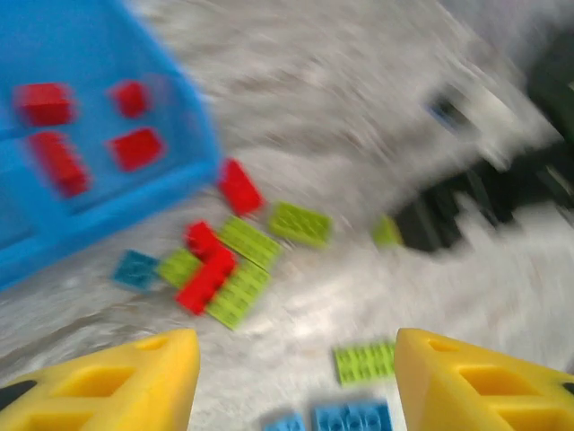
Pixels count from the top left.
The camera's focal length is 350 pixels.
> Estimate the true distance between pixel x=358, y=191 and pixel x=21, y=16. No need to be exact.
Roughly 0.39m.
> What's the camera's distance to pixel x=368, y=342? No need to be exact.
Roughly 0.34m.
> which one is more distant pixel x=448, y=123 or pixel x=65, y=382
Pixel x=448, y=123.
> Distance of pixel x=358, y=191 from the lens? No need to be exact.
Roughly 0.43m.
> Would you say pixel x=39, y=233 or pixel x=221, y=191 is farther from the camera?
Pixel x=221, y=191.
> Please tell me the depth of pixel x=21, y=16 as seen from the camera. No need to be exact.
Roughly 0.34m.
